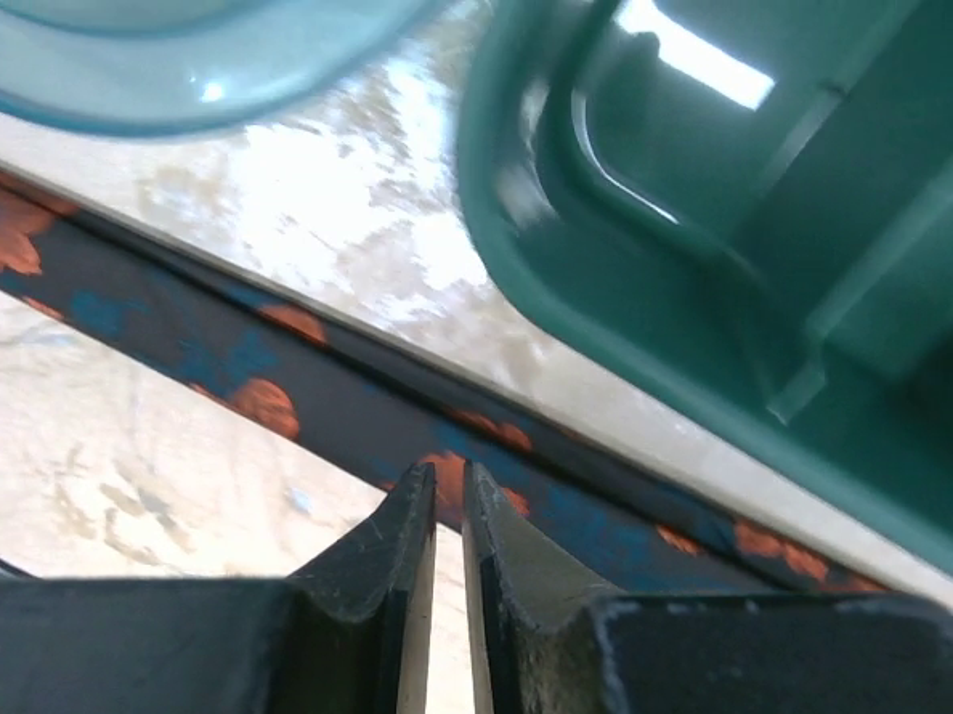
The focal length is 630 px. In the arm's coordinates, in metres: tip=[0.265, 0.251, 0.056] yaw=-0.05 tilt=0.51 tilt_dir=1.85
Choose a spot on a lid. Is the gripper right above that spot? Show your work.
Lid: pixel (124, 68)
Spot straight below the gripper: (472, 403)
Gap right in the image ≈ -0.041 m
Gap up in the image ≈ 0.083 m
Image right, in the arm's axes = (cos(yaw), sin(yaw)) = (cos(-0.05), sin(-0.05)) = (0.999, -0.050)
Image up, in the arm's axes = (-sin(yaw), cos(yaw)) = (0.050, 0.999)
Move = gap right · image right + gap up · image up = -0.041 · (0.999, -0.050) + 0.083 · (0.050, 0.999) = (-0.037, 0.085) m
Goal = tip + move = (0.265, 0.251) + (-0.037, 0.085) = (0.228, 0.336) m
Distance to move = √((-0.037)² + 0.085²) = 0.093 m
Lined up (within 0.02 m)? 0.093 ≥ 0.02, so no
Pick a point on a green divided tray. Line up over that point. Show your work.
Green divided tray: pixel (708, 183)
Spot straight below the gripper: (472, 403)
Gap right in the image ≈ 0.057 m
Gap up in the image ≈ 0.063 m
Image right, in the arm's axes = (cos(yaw), sin(yaw)) = (cos(-0.05), sin(-0.05)) = (0.999, -0.050)
Image up, in the arm's axes = (-sin(yaw), cos(yaw)) = (0.050, 0.999)
Move = gap right · image right + gap up · image up = 0.057 · (0.999, -0.050) + 0.063 · (0.050, 0.999) = (0.060, 0.060) m
Goal = tip + move = (0.265, 0.251) + (0.060, 0.060) = (0.325, 0.311) m
Distance to move = √(0.060² + 0.060²) = 0.085 m
Lined up already (within 0.02 m)? 0.085 ≥ 0.02, so no
